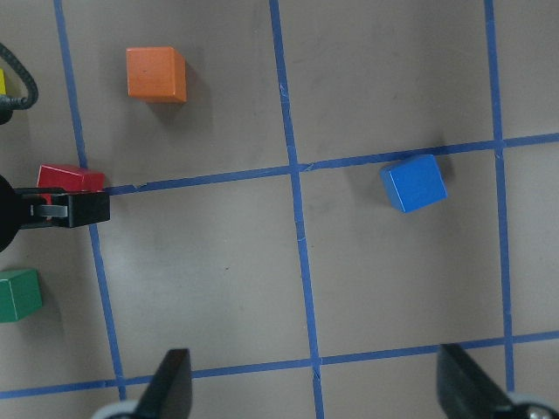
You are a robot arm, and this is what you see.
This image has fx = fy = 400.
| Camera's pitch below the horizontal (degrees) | 83° |
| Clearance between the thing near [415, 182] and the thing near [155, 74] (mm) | 230 mm |
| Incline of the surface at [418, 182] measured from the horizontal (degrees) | 3° |
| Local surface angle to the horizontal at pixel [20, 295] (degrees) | 88° |
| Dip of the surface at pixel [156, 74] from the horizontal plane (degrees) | 2° |
